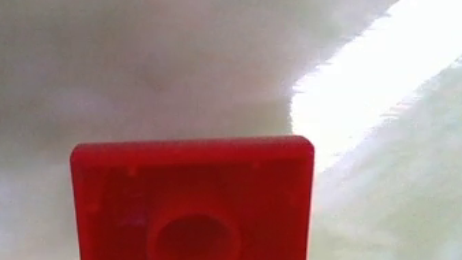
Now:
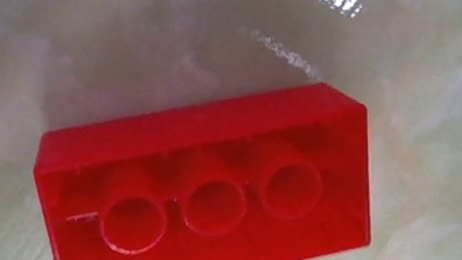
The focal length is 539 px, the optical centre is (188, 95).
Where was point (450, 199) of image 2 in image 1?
out of view
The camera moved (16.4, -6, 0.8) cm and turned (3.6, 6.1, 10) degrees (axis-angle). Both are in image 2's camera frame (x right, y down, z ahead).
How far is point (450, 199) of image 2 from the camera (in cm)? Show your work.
In image 1: out of view, so can't triangulate
Depth by eye ≈ 14.3 cm
